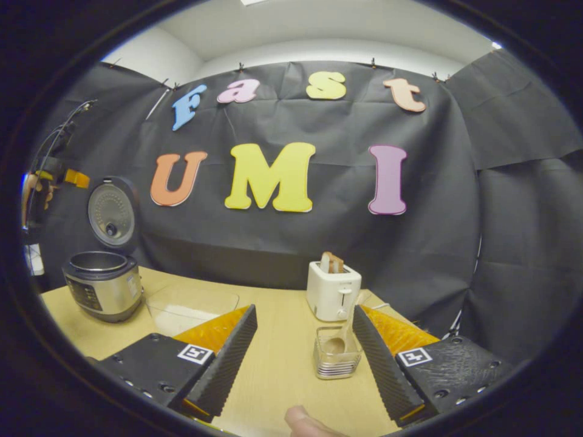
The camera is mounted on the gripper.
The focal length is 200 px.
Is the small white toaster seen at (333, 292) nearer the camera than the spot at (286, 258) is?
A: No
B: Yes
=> B
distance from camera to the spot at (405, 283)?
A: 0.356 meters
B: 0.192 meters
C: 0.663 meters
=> C
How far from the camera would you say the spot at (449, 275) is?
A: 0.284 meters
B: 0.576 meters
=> B
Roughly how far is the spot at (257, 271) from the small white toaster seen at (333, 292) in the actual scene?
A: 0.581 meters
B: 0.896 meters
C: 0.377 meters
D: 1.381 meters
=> C
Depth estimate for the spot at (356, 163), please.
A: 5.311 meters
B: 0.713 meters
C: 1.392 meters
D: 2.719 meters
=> B
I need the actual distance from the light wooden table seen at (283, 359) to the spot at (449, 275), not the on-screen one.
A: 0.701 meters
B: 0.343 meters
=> A
